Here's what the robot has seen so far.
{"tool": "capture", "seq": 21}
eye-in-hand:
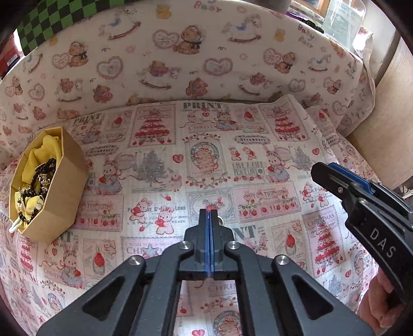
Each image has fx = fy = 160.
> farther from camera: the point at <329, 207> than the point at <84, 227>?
yep
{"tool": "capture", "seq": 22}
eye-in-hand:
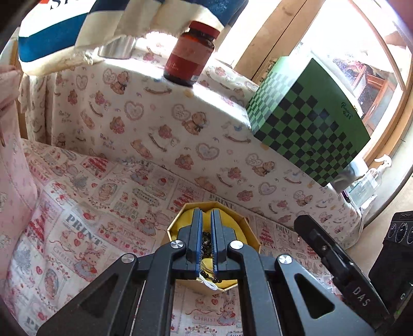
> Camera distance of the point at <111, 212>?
17.7 cm
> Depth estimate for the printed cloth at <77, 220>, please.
13.8 cm
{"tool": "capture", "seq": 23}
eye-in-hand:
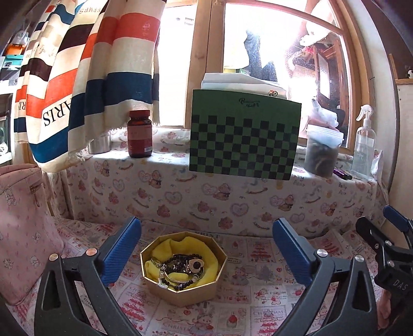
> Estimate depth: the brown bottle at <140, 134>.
30.2 cm
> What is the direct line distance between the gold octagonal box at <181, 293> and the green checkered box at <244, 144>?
22.2 cm
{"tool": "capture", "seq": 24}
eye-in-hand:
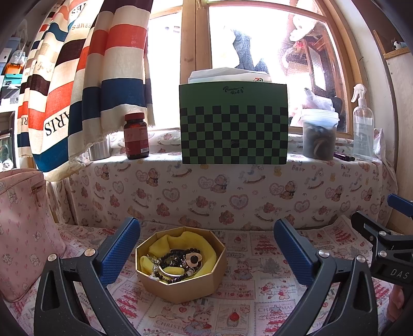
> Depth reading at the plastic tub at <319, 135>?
25.7 cm
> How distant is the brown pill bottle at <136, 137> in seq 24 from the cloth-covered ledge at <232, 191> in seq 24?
22.9 cm
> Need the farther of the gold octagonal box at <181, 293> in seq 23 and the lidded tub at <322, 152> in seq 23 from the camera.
the lidded tub
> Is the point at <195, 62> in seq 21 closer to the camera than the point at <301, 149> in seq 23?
yep
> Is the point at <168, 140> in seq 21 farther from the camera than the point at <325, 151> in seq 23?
nope
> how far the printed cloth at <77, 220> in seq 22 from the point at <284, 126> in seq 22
28.2 cm
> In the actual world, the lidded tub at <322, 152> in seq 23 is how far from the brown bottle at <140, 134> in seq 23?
38.8 cm
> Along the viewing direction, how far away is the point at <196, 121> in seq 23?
23.3 cm
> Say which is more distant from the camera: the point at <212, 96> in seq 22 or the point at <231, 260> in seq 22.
the point at <212, 96> in seq 22
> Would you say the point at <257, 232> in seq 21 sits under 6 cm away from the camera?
nope
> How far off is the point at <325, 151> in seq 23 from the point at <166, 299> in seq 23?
38.8 cm
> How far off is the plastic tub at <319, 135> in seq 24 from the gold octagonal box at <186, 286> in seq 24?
34.4 cm
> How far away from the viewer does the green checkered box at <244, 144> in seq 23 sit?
23.6 cm
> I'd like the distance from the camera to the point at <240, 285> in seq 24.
17.1 cm
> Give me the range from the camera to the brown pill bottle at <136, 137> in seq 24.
31.3 cm
